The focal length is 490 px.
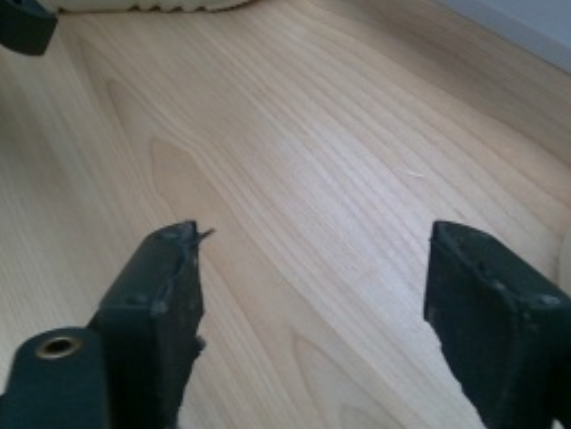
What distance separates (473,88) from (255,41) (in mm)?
117

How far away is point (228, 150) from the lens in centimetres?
23.3

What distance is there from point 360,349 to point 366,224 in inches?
2.02

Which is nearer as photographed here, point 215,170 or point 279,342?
point 279,342

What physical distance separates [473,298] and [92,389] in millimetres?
61

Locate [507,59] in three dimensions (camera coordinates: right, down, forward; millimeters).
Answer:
(102, -71, 227)

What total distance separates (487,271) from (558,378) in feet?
0.06

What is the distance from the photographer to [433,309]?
95 millimetres

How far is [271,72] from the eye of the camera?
253 mm

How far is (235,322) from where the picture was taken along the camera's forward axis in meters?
0.19

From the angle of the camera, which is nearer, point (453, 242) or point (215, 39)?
point (453, 242)

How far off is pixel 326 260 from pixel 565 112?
4.67 inches

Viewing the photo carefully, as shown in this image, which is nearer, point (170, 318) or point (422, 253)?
point (170, 318)

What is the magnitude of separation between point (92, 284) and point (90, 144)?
83mm

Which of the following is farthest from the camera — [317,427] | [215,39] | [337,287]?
[215,39]

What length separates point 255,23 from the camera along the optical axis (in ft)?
0.90

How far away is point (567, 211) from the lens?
185 millimetres

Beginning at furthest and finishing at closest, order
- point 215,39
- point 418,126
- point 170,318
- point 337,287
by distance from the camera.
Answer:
point 215,39
point 418,126
point 337,287
point 170,318

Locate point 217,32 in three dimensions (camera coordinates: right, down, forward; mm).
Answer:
(-39, -103, 279)

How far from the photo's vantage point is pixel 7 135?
10.74 inches

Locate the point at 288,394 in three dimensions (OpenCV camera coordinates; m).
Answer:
(0.001, 0.064, 0.171)

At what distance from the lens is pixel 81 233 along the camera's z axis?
0.23 meters

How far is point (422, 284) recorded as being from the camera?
181 mm
